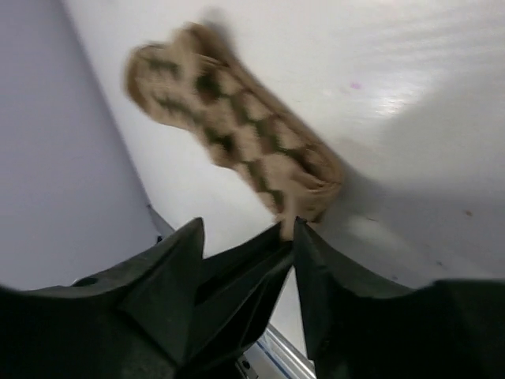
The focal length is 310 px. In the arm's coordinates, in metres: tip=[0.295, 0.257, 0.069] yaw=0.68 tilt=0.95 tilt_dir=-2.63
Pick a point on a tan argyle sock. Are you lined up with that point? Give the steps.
Tan argyle sock: pixel (188, 82)
Spot straight below the gripper: (304, 195)
Error right in the picture ≈ -0.118 m
Error up in the picture ≈ 0.023 m
Picture right, in the arm's axes = (cos(yaw), sin(yaw)) = (cos(0.68), sin(0.68)) = (0.778, 0.629)
Picture up, in the arm's axes = (-sin(yaw), cos(yaw)) = (-0.629, 0.778)
Move = error right * picture right + error up * picture up = -0.118 * (0.778, 0.629) + 0.023 * (-0.629, 0.778) = (-0.106, -0.056) m
Goal = tip + move = (0.295, 0.257) + (-0.106, -0.056) = (0.189, 0.201) m
Length of the move = sqrt((-0.106)^2 + (-0.056)^2) = 0.120 m
Lined up (within 0.02 m)? 0.120 >= 0.02, so no
